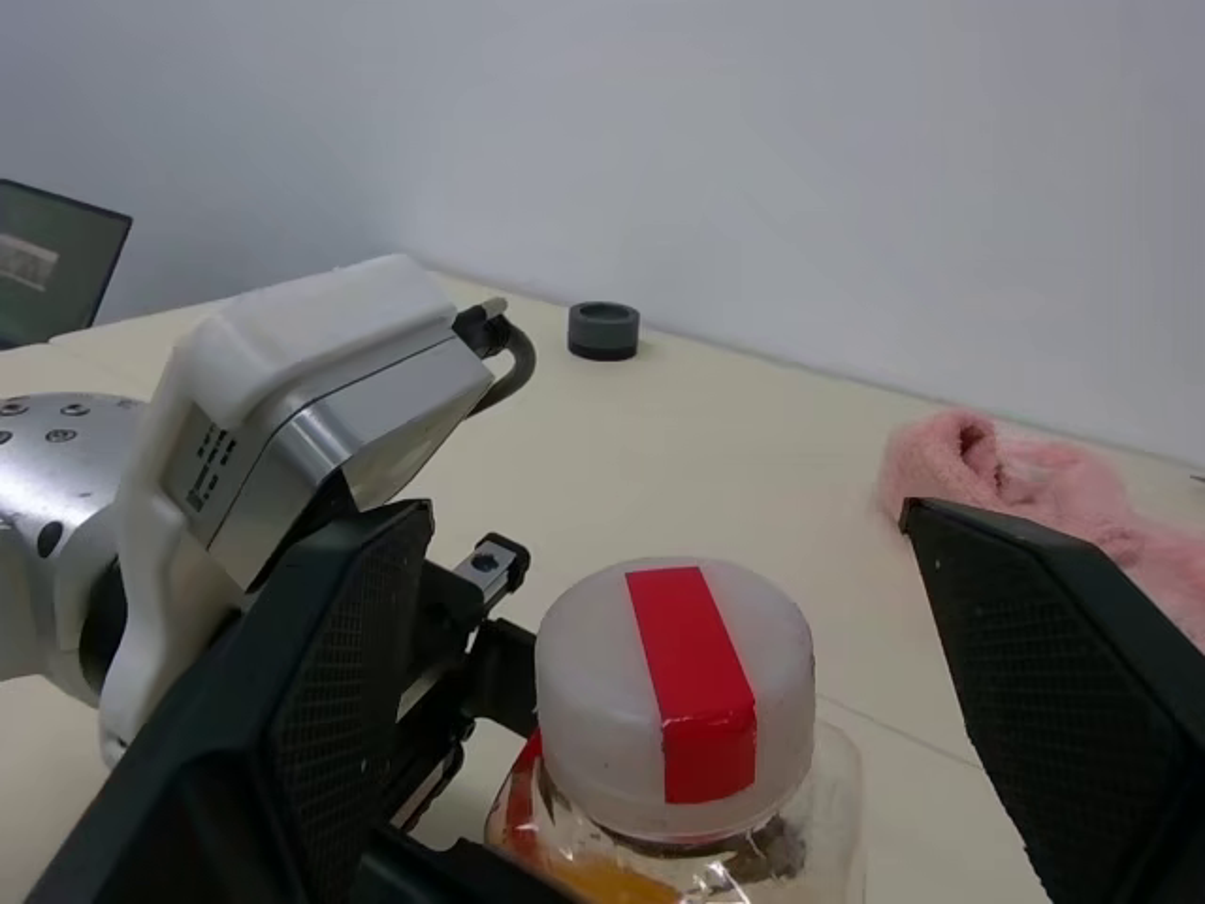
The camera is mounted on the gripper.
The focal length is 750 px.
More than 7 cm wide: is that true of the cap?
A) No
B) Yes
A) No
